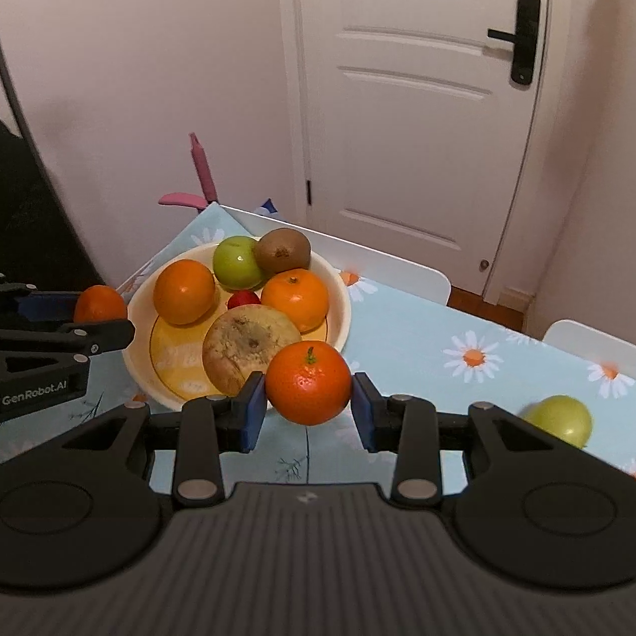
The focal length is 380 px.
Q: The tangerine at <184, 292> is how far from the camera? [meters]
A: 0.312 m
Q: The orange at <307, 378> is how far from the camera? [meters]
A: 0.128 m
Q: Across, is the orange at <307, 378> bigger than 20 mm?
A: Yes
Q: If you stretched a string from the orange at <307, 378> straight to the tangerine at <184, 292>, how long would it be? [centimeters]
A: 21.3 cm
